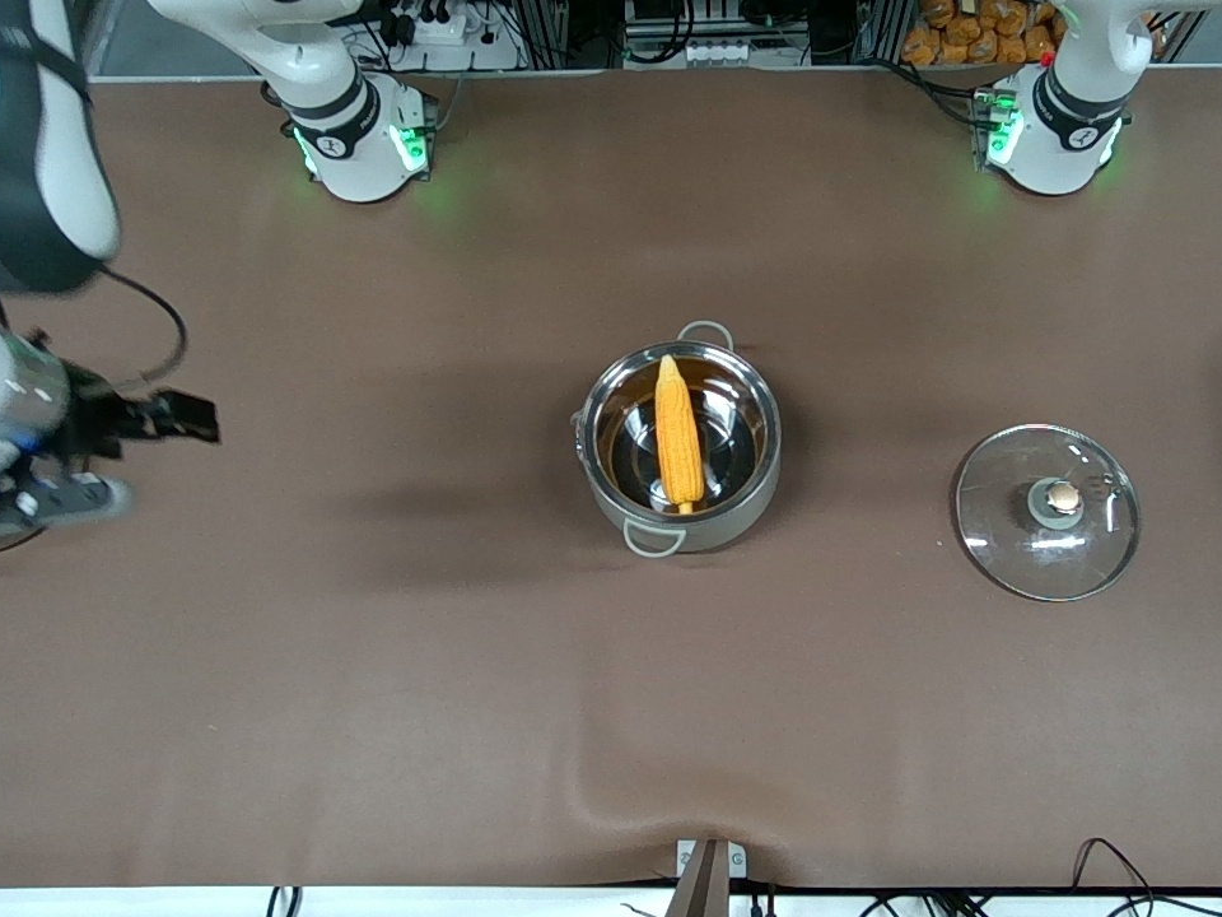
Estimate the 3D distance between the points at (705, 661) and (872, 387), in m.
0.435
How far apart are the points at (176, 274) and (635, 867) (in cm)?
106.0
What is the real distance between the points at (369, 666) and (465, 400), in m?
0.371
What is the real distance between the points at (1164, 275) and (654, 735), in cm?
96.0
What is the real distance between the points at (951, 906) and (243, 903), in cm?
80.0
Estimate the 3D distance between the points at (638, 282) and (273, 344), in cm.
53.1
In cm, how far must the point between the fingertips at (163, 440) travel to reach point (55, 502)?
18.7
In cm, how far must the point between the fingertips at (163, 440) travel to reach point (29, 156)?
34.9
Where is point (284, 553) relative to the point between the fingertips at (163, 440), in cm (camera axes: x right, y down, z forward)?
-4.9, 14.0, 32.2
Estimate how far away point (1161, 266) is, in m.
1.212
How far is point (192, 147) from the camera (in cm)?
133.2
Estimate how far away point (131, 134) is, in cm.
133.5
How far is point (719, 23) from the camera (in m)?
2.094
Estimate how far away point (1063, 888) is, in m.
0.945
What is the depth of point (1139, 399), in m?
1.147
